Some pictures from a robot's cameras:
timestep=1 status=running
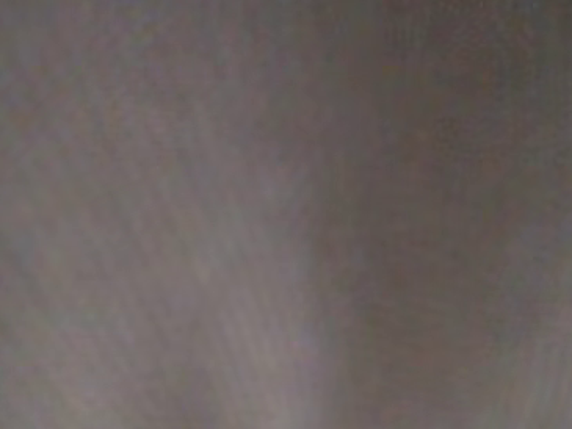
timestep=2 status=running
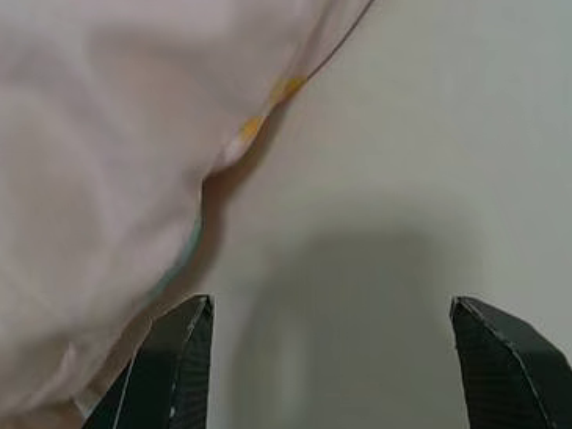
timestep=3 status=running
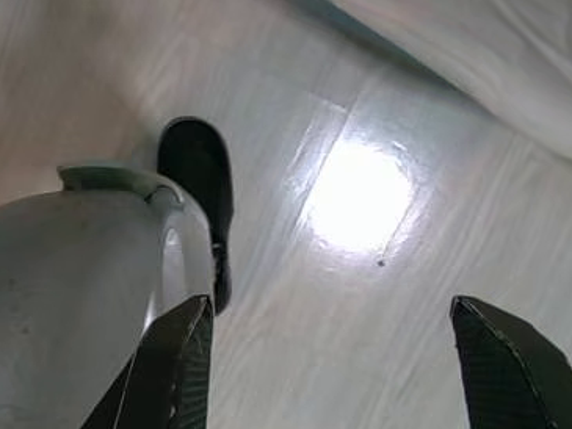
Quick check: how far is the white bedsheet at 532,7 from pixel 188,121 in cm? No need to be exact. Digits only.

41

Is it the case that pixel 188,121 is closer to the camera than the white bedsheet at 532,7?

Nope.

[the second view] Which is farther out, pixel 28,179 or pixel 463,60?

pixel 463,60

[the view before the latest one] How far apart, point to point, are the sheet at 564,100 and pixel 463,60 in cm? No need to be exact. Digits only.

4

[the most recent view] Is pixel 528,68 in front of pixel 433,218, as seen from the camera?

Yep.

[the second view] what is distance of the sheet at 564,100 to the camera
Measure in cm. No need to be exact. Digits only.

20

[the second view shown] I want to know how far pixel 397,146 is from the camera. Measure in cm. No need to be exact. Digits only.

21

